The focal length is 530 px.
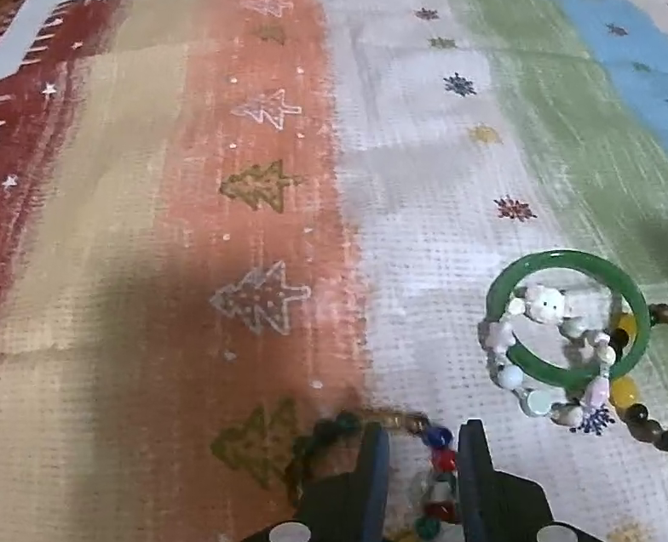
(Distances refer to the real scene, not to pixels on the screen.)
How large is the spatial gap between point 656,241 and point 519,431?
0.149 metres

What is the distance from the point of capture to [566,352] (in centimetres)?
21.2

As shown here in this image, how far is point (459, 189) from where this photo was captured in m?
0.271

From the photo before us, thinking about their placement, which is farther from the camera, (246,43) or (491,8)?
(491,8)

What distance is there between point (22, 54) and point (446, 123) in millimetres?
370

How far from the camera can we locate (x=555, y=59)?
1.191ft

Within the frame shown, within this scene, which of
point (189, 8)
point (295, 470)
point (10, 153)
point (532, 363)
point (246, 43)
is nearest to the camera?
point (295, 470)

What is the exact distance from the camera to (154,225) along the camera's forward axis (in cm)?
25.5

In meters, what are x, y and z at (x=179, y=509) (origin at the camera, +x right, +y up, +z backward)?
(-0.060, -0.086, -0.174)

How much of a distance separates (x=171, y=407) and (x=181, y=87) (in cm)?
22.1

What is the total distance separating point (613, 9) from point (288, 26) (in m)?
0.338

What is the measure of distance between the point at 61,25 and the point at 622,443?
0.533 m

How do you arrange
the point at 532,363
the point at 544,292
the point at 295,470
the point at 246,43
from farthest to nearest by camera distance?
the point at 246,43 → the point at 544,292 → the point at 532,363 → the point at 295,470

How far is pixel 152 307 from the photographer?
0.227m

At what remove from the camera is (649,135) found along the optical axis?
313 millimetres

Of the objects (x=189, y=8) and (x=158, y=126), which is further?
(x=189, y=8)

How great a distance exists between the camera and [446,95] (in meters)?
0.324

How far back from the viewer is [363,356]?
0.212m

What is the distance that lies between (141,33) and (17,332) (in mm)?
272

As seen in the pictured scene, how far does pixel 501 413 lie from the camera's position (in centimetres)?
19.6

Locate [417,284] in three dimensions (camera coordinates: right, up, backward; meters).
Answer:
(0.037, -0.006, -0.234)

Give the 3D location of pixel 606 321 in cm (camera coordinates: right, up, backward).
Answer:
(12.8, -2.3, -22.3)

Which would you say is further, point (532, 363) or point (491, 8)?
point (491, 8)
